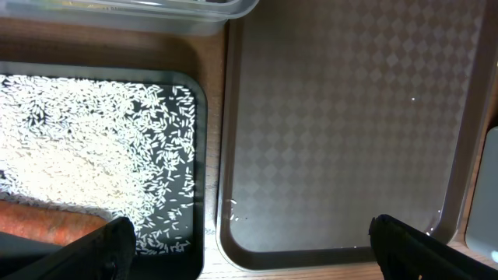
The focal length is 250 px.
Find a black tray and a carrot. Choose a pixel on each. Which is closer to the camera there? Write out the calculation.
Black tray: pixel (360, 76), depth ≈ 26.4 cm
Carrot: pixel (47, 225), depth ≈ 20.6 cm
Comparison: 20.6 < 26.4
Answer: carrot
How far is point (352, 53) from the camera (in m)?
0.257
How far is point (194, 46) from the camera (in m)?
0.226
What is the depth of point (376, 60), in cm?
26.4
